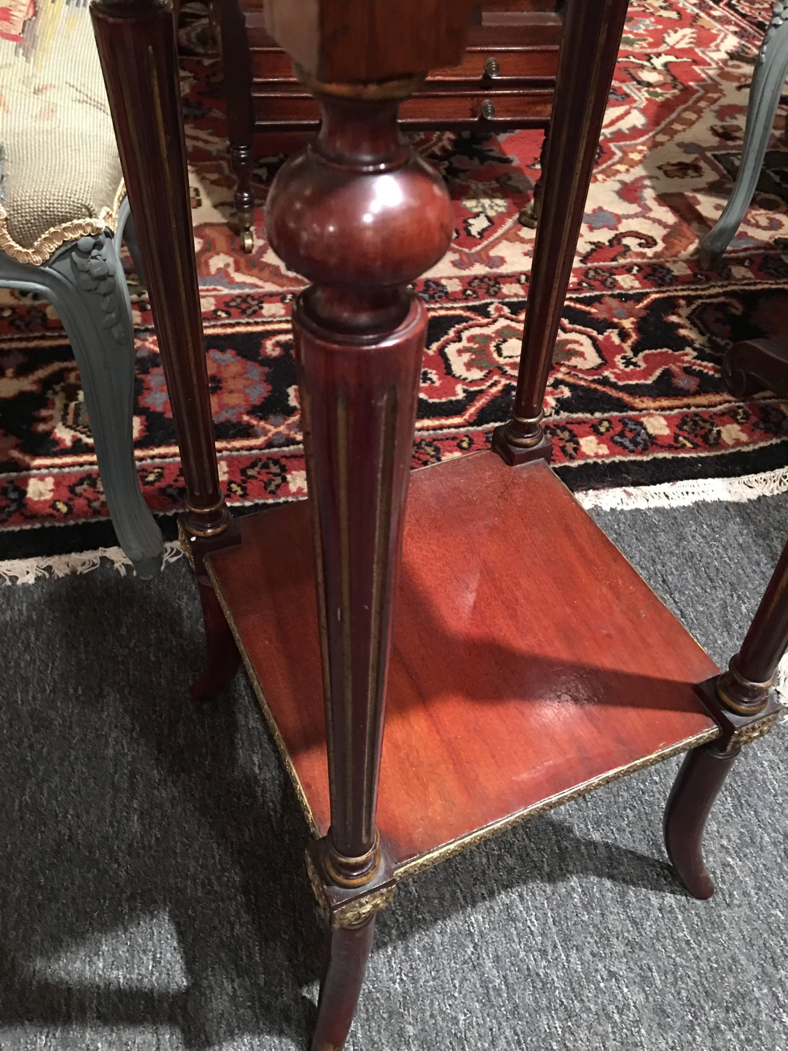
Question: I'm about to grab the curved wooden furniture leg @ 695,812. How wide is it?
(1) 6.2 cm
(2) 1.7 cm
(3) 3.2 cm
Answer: 3

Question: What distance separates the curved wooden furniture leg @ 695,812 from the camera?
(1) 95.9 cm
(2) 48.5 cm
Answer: 1

